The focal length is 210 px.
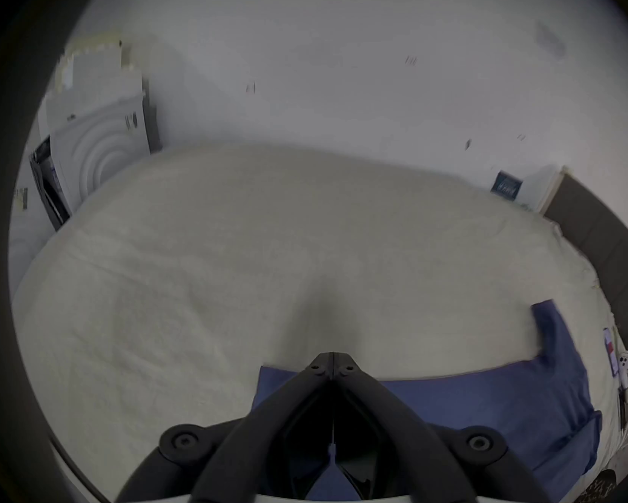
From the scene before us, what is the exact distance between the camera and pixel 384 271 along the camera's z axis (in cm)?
32.0

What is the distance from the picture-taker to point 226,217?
15.60 inches

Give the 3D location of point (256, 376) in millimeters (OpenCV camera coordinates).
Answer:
(-64, 133, 200)

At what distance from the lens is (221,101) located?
792 millimetres

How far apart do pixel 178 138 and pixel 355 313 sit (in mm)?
1264

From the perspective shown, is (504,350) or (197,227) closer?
(504,350)

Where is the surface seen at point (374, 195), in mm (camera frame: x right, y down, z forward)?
(150, -142, 514)

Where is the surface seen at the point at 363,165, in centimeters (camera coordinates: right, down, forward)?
(16.8, -30.7, 70.5)

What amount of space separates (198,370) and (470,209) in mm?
763

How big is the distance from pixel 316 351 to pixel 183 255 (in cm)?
26.1

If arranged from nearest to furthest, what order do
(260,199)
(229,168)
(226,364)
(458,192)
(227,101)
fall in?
(226,364)
(260,199)
(229,168)
(458,192)
(227,101)

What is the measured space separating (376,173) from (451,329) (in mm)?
548

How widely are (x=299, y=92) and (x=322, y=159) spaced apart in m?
0.35

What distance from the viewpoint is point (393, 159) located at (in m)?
0.84

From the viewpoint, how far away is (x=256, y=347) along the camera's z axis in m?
0.22

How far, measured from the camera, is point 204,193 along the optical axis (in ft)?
1.54

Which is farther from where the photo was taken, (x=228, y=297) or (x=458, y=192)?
(x=458, y=192)

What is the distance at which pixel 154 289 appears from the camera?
26.4 cm

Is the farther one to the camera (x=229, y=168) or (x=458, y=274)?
(x=229, y=168)

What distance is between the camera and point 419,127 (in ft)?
2.37

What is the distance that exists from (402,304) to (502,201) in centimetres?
87.1

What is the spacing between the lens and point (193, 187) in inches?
19.28

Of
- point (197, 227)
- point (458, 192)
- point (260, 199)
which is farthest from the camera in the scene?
point (458, 192)
